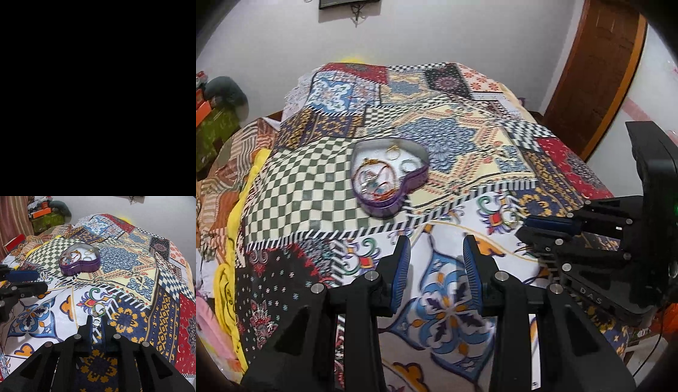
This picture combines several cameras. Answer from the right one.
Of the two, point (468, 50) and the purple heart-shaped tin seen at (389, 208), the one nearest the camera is the purple heart-shaped tin seen at (389, 208).
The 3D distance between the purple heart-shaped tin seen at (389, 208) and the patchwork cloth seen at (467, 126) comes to 20 cm.
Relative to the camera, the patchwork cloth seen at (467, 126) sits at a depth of 30 cm.
